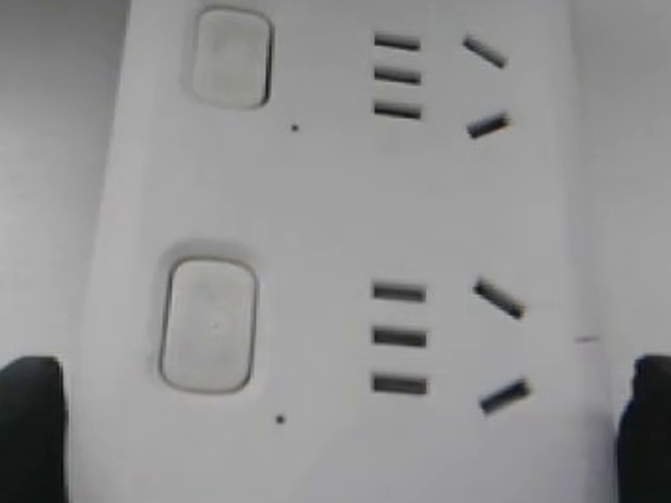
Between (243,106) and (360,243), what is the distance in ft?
0.09

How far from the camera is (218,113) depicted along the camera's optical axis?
0.13 meters

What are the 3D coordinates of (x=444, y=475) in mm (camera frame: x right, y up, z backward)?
(14, -28, -118)

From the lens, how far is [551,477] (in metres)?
0.10

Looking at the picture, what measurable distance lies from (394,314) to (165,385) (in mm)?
32

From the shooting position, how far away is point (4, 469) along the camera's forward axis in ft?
0.33

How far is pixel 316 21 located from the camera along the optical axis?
0.465 feet

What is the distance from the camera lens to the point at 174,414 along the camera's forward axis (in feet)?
0.38

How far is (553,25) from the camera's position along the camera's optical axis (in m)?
0.15

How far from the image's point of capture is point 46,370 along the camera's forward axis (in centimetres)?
11.8

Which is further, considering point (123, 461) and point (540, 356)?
point (540, 356)

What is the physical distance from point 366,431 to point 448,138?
0.05 meters

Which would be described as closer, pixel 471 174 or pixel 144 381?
pixel 144 381

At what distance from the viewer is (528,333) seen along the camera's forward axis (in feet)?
0.42

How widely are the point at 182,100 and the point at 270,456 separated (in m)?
0.05

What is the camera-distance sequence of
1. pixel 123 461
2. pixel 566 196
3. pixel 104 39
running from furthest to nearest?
pixel 104 39 > pixel 566 196 > pixel 123 461

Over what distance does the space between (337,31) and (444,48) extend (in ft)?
0.06

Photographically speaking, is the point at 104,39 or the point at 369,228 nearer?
the point at 369,228

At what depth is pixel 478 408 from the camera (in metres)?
0.12

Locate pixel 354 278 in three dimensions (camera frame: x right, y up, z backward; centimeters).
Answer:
(0.3, -0.4, -12.6)

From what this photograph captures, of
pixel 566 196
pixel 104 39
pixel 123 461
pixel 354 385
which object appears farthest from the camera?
pixel 104 39

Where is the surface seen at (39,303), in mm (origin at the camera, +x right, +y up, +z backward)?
(-46, -8, -148)

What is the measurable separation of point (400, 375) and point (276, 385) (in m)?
0.02
